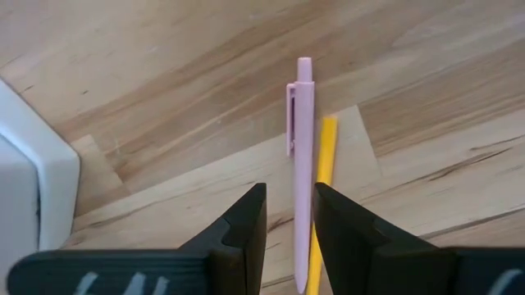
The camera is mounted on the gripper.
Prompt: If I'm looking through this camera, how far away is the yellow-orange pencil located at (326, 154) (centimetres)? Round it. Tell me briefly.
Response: 14 cm or so.

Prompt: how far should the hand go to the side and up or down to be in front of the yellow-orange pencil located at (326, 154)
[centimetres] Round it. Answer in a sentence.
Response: Jog 2 cm to the right and 0 cm up.

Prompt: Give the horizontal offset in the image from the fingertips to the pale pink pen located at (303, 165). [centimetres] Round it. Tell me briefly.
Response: 1 cm to the right, approximately.

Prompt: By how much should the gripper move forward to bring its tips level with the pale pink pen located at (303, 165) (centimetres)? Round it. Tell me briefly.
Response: 4 cm along the approach axis.

